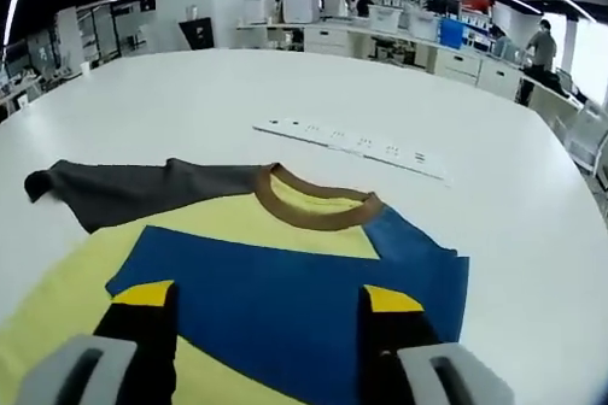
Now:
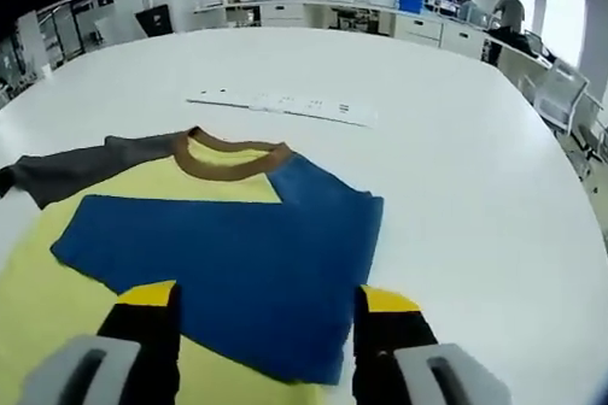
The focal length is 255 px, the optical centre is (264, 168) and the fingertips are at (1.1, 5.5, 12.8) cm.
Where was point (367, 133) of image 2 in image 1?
[443, 186]
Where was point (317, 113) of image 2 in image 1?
[395, 161]
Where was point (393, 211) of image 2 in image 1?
[472, 269]
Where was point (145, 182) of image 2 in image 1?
[223, 221]
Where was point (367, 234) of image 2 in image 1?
[455, 295]
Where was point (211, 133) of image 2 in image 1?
[294, 172]
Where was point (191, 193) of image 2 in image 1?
[279, 240]
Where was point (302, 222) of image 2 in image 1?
[396, 280]
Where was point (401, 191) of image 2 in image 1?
[477, 249]
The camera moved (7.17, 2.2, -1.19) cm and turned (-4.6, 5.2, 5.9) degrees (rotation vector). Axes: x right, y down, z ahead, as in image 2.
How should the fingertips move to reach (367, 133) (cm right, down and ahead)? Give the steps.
In image 1: (443, 186)
Lens distortion: too large to triangulate
Estimated depth ≈ 29.2 cm
Right of the camera ≈ 12.6 cm
Down from the camera ≈ -4.3 cm
From the fingertips = (right, down, depth) - fingertips = (12.6, -4.3, 29.2) - (1.1, 5.5, 12.8) = (11.5, -9.8, 16.4) cm
Would closing now pinch that exact spot? no
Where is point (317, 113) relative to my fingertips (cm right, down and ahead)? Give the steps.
In image 1: (395, 161)
Lens distortion: too large to triangulate
Estimated depth ≈ 33.2 cm
Right of the camera ≈ 7.2 cm
Down from the camera ≈ -7.3 cm
From the fingertips = (right, down, depth) - fingertips = (7.2, -7.3, 33.2) - (1.1, 5.5, 12.8) = (6.1, -12.8, 20.4) cm
Would closing now pinch that exact spot? no
